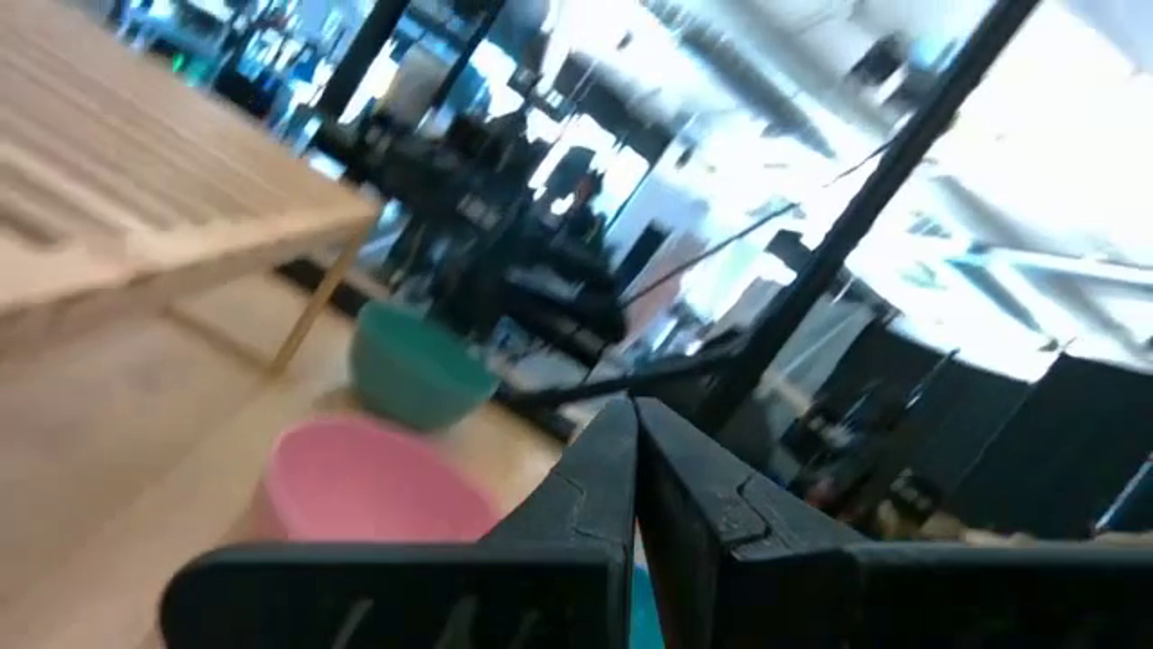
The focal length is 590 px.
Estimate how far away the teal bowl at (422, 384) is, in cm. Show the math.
True span ≈ 12.1 cm
Edges: (353, 342), (479, 405)
Span in pixels = √((479 - 353)² + (405 - 342)²) = 141 px
Distance = focal length × true span / span in pixels = 590 × 12.1 / 141 = 50.6 cm
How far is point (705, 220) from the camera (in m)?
4.56
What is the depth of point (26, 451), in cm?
28.9
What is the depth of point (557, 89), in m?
4.22
